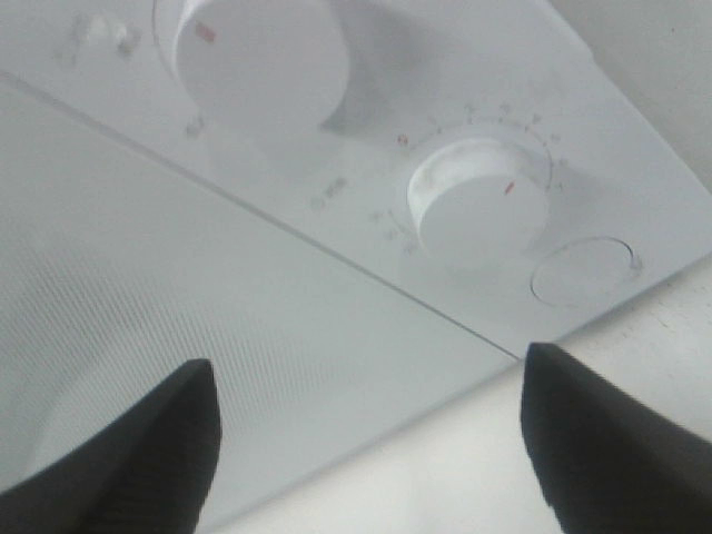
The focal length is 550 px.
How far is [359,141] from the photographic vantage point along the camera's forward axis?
5.87 inches

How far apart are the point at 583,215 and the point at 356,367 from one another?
103 millimetres

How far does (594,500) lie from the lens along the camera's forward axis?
8.7 cm

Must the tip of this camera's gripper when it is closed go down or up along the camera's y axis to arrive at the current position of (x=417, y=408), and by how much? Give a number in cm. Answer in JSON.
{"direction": "down", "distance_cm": 3.4}

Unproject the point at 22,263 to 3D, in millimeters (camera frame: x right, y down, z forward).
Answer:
(-98, 5, 165)

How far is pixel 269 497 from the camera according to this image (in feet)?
0.945

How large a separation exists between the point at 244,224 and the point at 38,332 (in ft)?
0.271

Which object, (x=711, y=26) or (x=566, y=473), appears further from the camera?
(x=711, y=26)

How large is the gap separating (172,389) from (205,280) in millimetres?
84

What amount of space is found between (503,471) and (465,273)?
91mm

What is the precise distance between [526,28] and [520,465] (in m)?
0.168

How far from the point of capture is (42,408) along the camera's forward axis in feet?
0.704

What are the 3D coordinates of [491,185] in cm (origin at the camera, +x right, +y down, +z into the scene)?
(3.5, -1.6, 14.4)

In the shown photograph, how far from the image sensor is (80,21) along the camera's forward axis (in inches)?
4.75

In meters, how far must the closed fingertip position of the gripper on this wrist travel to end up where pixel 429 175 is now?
0.070

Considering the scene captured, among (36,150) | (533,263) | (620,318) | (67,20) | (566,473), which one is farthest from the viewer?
(620,318)

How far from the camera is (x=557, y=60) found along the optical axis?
0.457ft

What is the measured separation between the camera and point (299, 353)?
0.211 metres

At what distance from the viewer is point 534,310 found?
20.9 cm

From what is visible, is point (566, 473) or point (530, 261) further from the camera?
point (530, 261)

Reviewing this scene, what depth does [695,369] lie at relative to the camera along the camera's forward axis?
198mm

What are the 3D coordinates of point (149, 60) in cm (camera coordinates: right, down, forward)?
(-4.7, -4.2, 12.8)

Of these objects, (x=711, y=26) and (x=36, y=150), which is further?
(x=711, y=26)

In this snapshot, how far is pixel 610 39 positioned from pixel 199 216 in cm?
25.1

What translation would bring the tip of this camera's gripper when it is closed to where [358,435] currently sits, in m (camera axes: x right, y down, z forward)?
(-0.004, 0.049, 0.144)

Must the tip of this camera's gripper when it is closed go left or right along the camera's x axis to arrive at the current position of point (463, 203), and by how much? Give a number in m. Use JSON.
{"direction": "right", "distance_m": 0.023}

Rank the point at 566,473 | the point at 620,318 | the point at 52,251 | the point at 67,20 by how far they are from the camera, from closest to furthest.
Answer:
the point at 566,473 < the point at 67,20 < the point at 52,251 < the point at 620,318
